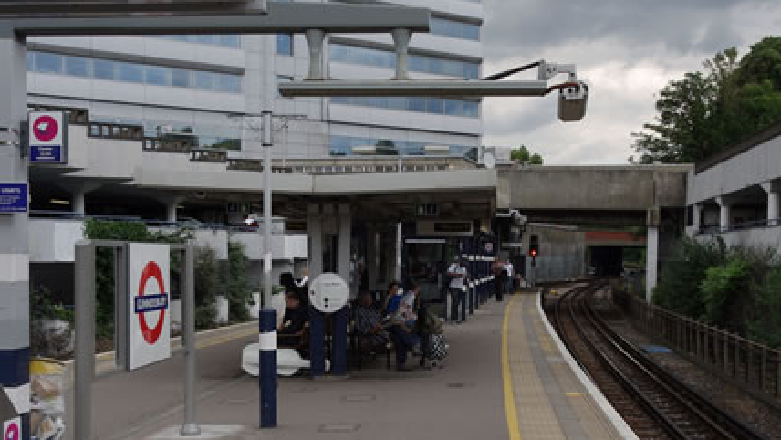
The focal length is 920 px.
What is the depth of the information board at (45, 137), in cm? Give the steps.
Edge pixels: (48, 111), (48, 163)
Physical size ≈ 36.7 cm
Size in pixels = 163 - 111 = 52 px
Distance = focal length · physical size / size in pixels = 920 · 36.7 / 52 = 649.3 cm
